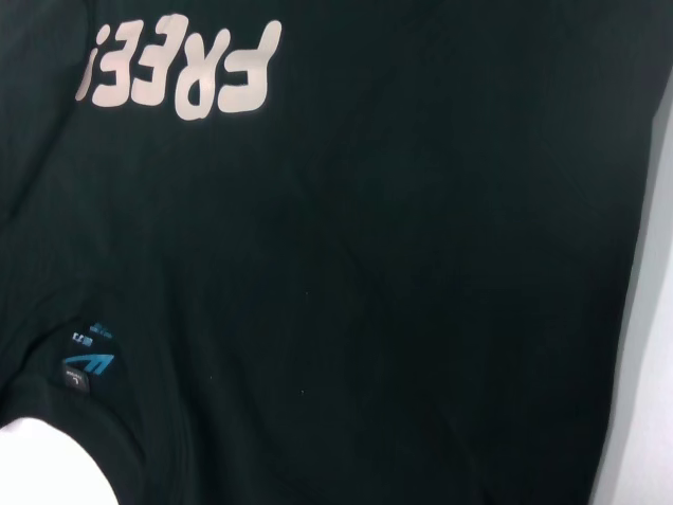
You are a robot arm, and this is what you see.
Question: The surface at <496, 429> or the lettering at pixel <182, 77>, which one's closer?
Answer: The closer one is the surface at <496, 429>.

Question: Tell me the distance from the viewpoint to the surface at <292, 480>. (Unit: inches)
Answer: Its depth is about 10.4 inches.

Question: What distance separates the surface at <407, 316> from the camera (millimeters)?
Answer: 248 millimeters, roughly.

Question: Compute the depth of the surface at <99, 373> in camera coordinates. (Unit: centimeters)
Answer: Maybe 34.5 centimeters.

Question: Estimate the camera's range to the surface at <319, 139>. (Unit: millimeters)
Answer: 290 millimeters, roughly.

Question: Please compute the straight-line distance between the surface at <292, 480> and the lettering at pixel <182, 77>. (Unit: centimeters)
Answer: It's about 22.5 centimeters.

